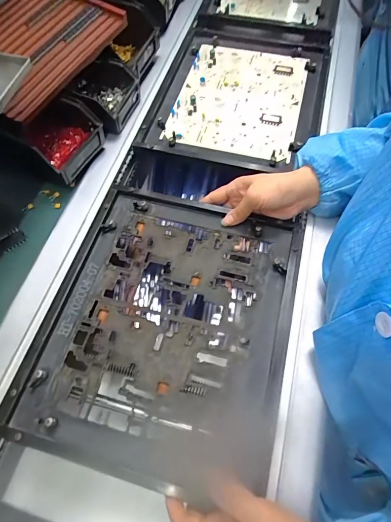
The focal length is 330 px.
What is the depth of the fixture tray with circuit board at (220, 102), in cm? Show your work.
Endpoints: (161, 83), (321, 115)
Real span ≈ 28.5 cm
Apparent span = sqrt((321 - 161)^2 + (115 - 83)^2) = 163 px
Depth = focal length * real span / apparent span = 330 * 28.5 / 163 = 57.7 cm
